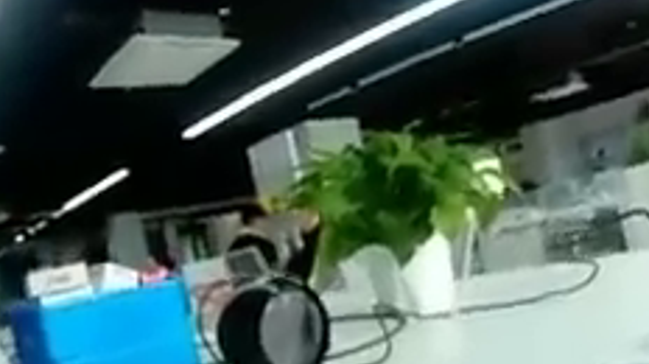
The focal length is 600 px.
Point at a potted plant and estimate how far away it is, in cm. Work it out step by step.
Position in the image: (404, 189)
Endpoints: (309, 165), (453, 233)
Size in the image = √((453 - 309)² + (233 - 165)²) = 159 px
Physical size ≈ 25.8 cm
Depth = focal length · physical size / size in the image = 600 · 25.8 / 159 = 97.4 cm
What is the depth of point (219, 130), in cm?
577.5
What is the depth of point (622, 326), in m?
0.556
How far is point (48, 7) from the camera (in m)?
3.308
